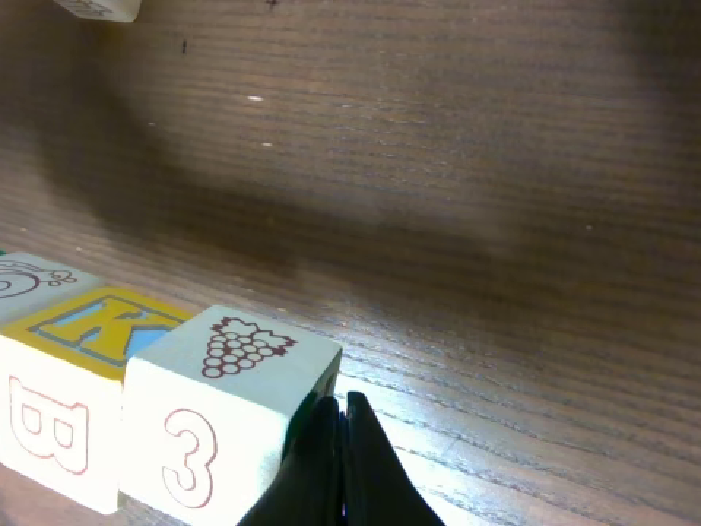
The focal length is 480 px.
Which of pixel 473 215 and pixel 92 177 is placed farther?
pixel 92 177

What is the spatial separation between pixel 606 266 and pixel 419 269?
0.053 metres

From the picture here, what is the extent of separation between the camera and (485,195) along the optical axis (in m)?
0.146

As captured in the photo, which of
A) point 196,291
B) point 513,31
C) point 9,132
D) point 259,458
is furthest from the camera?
point 9,132

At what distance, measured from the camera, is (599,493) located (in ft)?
0.447

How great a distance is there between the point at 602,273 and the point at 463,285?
3.8 cm

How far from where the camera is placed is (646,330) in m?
0.135

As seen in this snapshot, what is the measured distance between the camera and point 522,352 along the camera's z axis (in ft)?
0.467

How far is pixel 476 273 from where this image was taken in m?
0.146

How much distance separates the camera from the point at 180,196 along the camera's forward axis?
0.563 feet

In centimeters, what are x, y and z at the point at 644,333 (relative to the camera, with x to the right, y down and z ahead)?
(8.2, 2.0, 13.5)

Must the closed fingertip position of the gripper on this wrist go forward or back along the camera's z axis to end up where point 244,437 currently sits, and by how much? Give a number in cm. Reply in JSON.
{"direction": "back", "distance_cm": 1.7}

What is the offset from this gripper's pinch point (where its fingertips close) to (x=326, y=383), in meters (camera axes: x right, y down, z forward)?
(0.000, -0.011, -0.001)

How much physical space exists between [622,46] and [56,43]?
0.208 m

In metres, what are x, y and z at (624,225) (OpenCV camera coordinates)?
(0.077, -0.011, 0.137)

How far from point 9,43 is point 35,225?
8.2 centimetres

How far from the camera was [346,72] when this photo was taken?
15.8 centimetres

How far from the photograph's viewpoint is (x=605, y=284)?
13.8 centimetres

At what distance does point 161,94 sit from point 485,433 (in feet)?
0.537

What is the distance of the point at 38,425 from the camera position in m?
0.090

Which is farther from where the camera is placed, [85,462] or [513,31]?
[513,31]

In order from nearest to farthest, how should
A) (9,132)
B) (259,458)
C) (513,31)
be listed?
(259,458) → (513,31) → (9,132)

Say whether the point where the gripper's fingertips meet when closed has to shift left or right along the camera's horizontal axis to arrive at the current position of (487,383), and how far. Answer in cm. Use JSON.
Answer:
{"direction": "right", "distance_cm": 4.5}

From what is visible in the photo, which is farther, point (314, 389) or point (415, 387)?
point (415, 387)

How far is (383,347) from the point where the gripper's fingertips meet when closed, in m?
0.060

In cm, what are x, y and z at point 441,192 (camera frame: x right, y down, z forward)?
(2.8, -2.2, 14.9)

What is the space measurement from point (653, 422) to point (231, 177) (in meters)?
0.150
